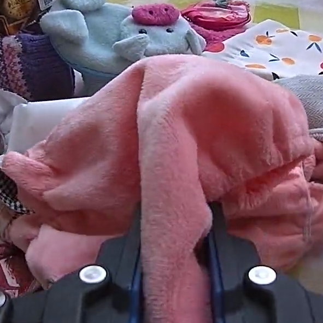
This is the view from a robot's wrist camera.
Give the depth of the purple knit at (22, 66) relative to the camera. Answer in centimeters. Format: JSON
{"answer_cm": 24.7}
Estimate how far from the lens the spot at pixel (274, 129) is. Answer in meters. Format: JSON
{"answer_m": 0.123}
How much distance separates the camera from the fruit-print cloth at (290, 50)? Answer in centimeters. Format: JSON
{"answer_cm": 27.0}
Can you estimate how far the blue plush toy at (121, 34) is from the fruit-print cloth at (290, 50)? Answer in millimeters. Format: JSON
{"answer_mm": 148}
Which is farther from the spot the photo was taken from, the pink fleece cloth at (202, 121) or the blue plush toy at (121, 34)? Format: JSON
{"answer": "blue plush toy"}
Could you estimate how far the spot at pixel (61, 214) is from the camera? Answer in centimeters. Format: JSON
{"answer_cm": 14.7}
